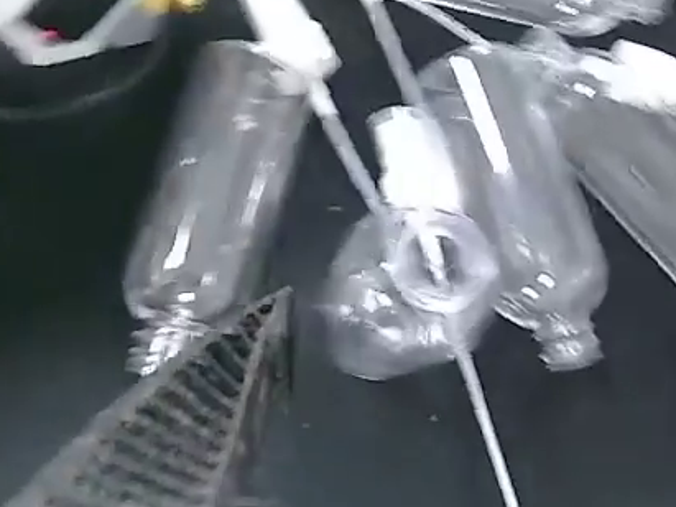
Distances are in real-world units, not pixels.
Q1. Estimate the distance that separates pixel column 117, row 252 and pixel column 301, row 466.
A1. ~10cm.

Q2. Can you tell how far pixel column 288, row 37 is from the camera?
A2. ~27cm.

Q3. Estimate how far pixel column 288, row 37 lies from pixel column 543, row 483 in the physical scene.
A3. ~18cm.

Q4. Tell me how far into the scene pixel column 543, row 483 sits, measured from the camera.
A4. ~26cm.

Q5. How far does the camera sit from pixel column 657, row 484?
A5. ~26cm.

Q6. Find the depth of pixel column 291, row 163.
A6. ~26cm.

